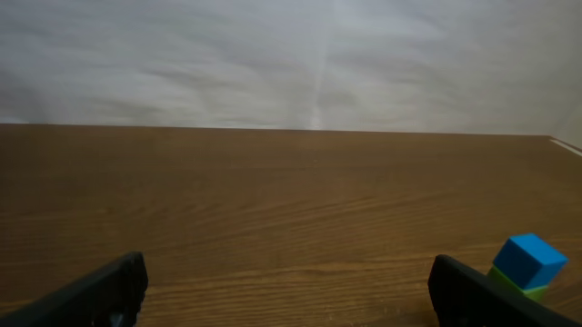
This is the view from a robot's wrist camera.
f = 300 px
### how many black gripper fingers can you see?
two

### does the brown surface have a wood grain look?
yes, it does

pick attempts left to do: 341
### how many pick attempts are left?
341 pick attempts

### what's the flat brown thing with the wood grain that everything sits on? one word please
table

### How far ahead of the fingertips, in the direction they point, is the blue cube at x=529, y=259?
About 138 millimetres.

